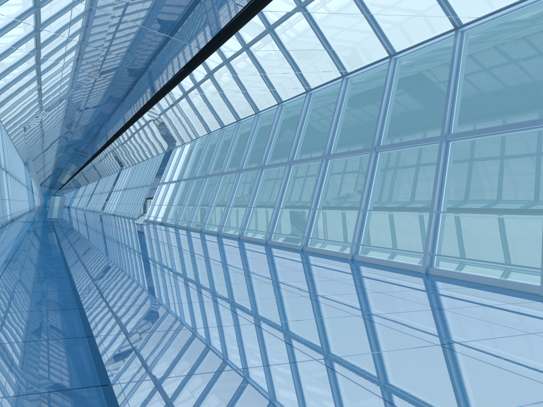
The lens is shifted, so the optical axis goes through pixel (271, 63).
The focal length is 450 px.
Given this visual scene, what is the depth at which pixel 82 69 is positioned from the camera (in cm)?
1070

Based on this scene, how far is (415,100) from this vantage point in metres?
50.8

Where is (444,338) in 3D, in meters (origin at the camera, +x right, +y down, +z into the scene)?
(1.30, 2.07, 3.38)

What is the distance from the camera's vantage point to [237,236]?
14.2 metres

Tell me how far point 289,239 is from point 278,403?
3467 cm

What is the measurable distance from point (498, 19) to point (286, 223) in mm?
40026

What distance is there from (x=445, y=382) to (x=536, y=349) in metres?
1.16

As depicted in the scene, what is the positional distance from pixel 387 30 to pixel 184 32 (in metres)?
3.72

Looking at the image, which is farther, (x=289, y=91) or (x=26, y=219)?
(x=26, y=219)

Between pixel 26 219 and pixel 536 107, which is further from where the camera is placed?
pixel 536 107

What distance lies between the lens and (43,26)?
8626mm

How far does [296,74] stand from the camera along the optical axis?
441 inches

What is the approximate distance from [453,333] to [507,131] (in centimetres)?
427

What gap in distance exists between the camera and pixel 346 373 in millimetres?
2567

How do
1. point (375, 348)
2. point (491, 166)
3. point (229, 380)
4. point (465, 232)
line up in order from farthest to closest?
point (491, 166) > point (465, 232) > point (375, 348) > point (229, 380)

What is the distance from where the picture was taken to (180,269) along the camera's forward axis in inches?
261

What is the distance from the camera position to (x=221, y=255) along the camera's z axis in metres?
8.76

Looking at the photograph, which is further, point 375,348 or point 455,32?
point 455,32

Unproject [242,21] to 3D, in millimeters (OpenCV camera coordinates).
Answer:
(-458, -661, 7111)

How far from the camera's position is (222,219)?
1597 centimetres

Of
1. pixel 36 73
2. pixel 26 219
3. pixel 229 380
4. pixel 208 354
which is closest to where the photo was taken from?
pixel 229 380

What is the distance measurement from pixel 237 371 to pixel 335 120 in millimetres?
9623

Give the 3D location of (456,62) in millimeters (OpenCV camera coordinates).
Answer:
(3601, -28, 8749)
